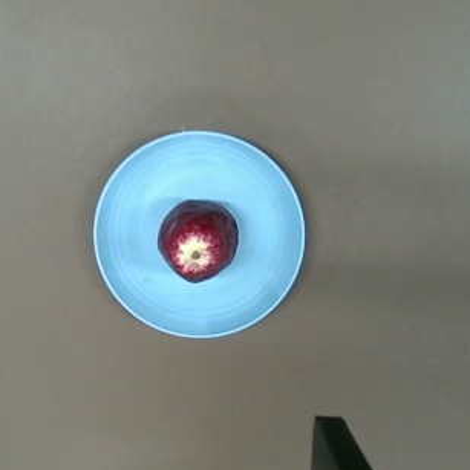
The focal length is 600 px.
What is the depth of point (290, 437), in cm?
62.1
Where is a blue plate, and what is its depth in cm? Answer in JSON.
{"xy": [189, 166], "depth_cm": 56.7}
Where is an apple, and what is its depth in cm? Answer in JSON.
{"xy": [198, 231], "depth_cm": 50.2}
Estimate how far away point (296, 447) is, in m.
0.62
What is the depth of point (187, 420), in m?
0.62
